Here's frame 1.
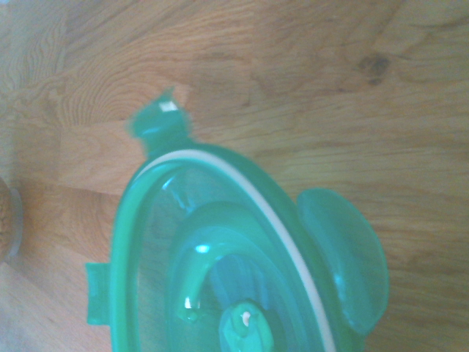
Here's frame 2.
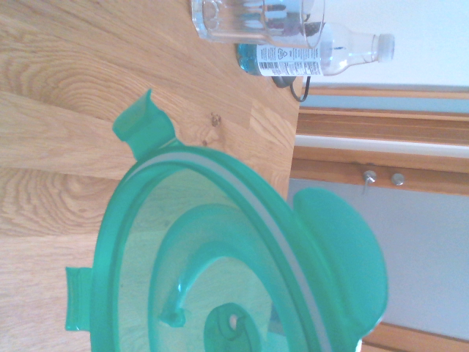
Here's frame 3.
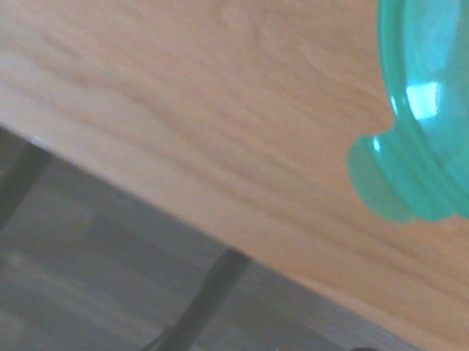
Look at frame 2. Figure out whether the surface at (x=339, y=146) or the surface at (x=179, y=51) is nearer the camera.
the surface at (x=179, y=51)
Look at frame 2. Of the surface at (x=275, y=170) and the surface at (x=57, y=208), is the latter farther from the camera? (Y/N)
N
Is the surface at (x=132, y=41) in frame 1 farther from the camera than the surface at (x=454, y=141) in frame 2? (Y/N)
N
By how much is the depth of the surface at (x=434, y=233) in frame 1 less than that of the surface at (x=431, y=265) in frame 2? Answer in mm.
2102 millimeters
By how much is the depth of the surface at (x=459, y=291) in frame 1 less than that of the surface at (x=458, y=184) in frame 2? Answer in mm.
2154 millimeters
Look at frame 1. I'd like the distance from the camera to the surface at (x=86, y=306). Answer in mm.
331 millimeters
